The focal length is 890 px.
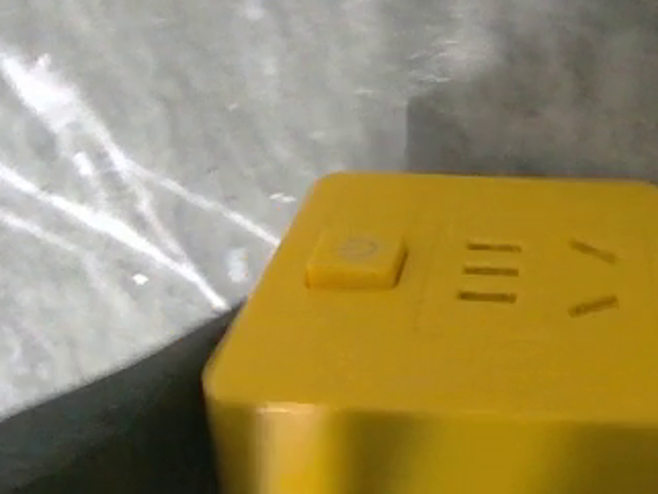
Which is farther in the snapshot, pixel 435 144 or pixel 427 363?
pixel 435 144

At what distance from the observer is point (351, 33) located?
0.156 meters

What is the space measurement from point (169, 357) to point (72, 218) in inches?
4.20

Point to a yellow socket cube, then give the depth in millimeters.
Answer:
(464, 406), 98 millimeters

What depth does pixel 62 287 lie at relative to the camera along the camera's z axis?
0.761 ft

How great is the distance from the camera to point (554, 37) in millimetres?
137

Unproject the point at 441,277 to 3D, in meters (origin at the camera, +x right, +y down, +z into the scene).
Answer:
(0.015, 0.004, 0.119)

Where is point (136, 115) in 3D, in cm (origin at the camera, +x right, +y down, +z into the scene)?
(-3.8, -2.7, 19.1)

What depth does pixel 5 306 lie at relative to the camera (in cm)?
24.7

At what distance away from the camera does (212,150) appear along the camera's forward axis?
0.609ft

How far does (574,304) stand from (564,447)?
2.2 cm

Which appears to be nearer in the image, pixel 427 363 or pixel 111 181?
pixel 427 363

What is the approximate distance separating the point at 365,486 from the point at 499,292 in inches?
1.17

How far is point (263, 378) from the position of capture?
0.107 metres

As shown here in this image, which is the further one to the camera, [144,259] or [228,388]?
[144,259]

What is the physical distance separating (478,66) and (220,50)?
0.052 meters

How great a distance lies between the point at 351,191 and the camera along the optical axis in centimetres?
14.2

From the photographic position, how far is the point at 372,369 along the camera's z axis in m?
0.106
